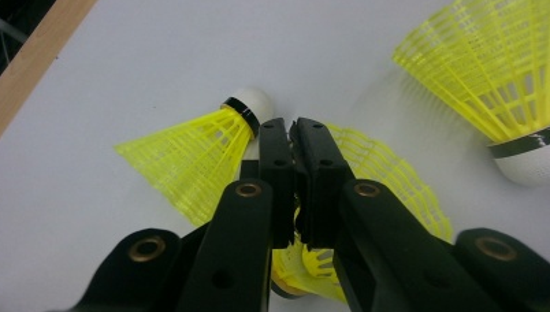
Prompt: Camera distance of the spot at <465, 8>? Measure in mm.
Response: 107 millimeters

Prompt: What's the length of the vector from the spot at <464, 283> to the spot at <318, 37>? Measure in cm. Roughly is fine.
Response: 17 centimeters

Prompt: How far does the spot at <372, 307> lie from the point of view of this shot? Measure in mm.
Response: 60 millimeters

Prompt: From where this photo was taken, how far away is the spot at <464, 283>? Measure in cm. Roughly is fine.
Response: 5 centimeters

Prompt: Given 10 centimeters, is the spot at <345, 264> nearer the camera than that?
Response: yes

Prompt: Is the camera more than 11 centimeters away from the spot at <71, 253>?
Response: yes

